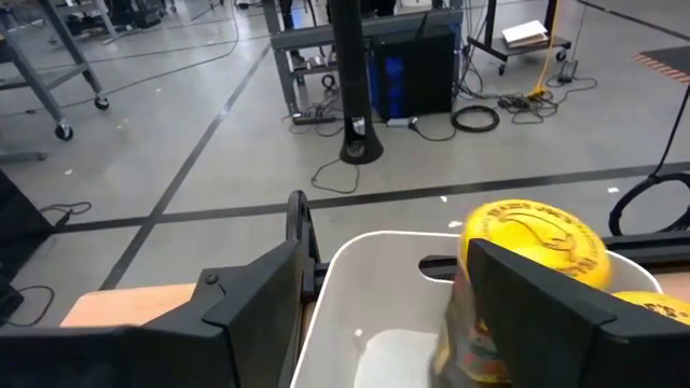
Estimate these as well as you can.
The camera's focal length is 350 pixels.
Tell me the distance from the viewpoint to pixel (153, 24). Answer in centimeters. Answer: 510.2 centimeters
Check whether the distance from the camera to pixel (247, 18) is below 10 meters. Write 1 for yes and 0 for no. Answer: 1
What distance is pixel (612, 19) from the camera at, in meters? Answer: 3.247 meters
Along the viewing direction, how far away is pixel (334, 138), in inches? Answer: 86.1 inches
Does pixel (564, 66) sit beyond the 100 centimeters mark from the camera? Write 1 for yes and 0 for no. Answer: 1
